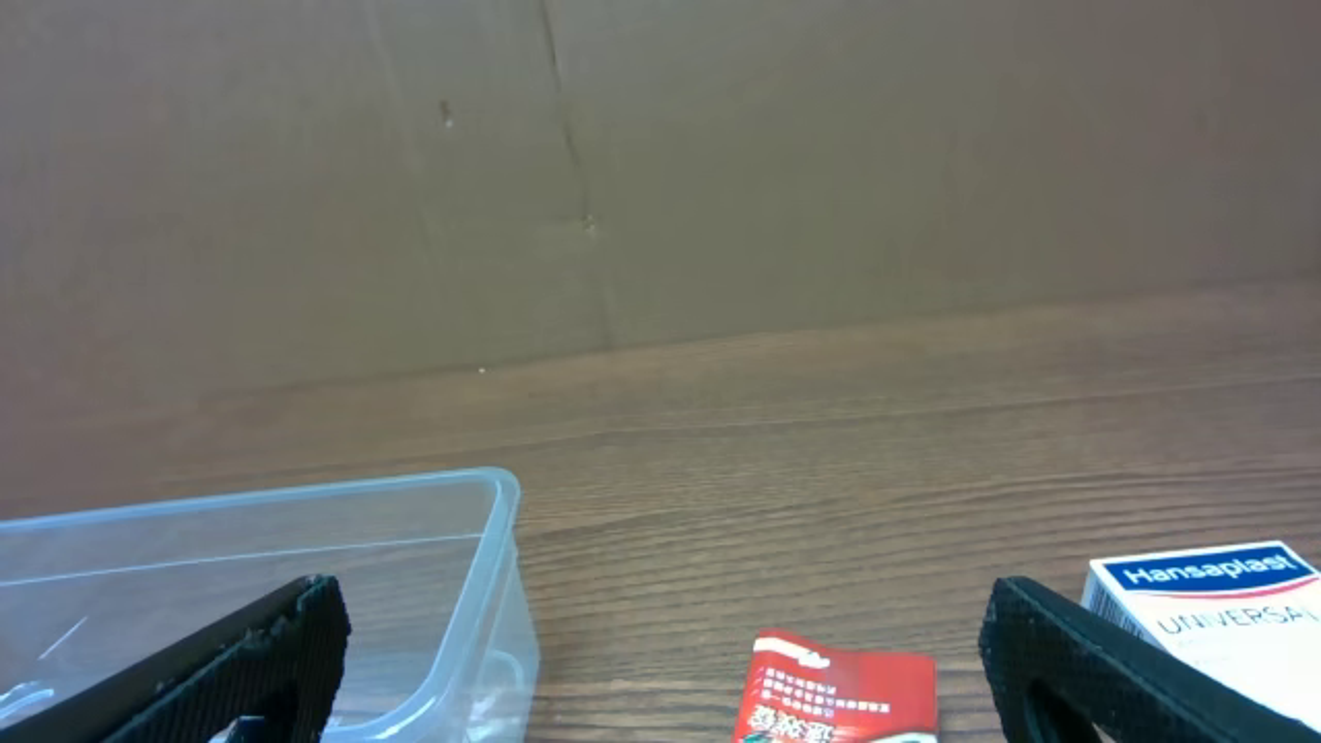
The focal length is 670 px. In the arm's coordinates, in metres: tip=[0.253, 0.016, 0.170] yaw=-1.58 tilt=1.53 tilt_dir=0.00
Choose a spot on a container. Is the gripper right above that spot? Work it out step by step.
Container: pixel (120, 576)
Going straight down, the gripper lands: below the picture
Error right in the picture ≈ -0.300 m
Error up in the picture ≈ 0.184 m
Picture right, in the arm's axes = (cos(yaw), sin(yaw)) = (cos(-1.58), sin(-1.58)) = (-0.009, -1.000)
Picture up, in the arm's axes = (-sin(yaw), cos(yaw)) = (1.000, -0.009)
Move = error right × picture right + error up × picture up = -0.300 × (-0.009, -1.000) + 0.184 × (1.000, -0.009) = (0.187, 0.298) m
New position = tip + move = (0.253, 0.016) + (0.187, 0.298) = (0.440, 0.314) m
Length of the move = √(0.187² + 0.298²) = 0.352 m
Lined up (within 0.02 m)? 0.352 ≥ 0.02, so no
